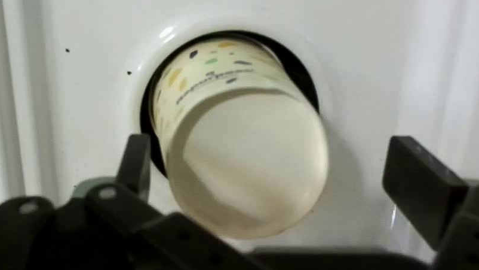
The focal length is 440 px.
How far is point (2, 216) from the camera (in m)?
0.104
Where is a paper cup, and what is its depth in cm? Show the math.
Position in the image: (243, 141)
Edge pixels: (162, 160), (319, 115)
Apparent size = √((319 - 162)² + (160 - 115)²) = 163 px
Actual size ≈ 5.9 cm
Distance = focal length · actual size / apparent size = 440 · 5.9 / 163 = 15.9 cm
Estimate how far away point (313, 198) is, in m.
0.162
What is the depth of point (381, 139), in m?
0.251
